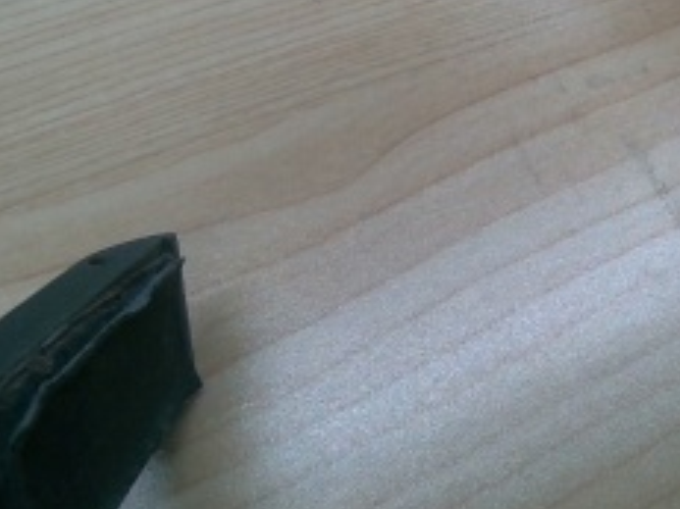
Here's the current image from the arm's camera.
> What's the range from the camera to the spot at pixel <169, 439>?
Its depth is about 9.9 centimeters.
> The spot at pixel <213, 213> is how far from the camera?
It's roughly 11.3 centimeters from the lens.
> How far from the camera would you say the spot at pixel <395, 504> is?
9.1 centimeters.
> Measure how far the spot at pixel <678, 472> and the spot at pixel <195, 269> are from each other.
Close to 8.0 centimeters.
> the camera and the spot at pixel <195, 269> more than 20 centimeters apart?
Nope
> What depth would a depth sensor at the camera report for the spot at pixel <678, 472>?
8.6 centimeters or so.
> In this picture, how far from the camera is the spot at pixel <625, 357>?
That's 9.3 centimeters.
